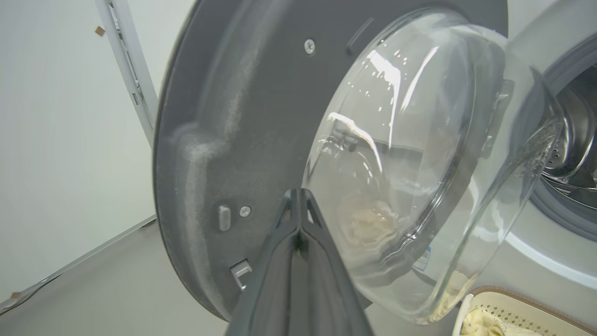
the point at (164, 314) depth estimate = 21.6in
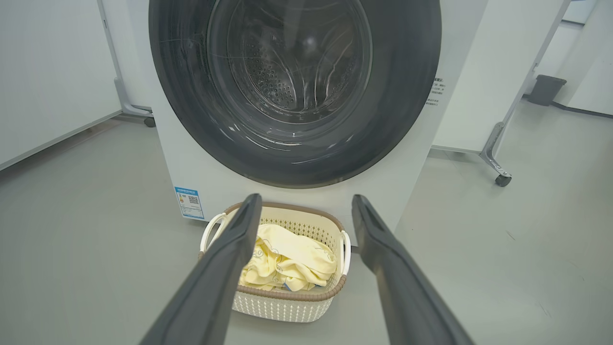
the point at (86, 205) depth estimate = 28.3in
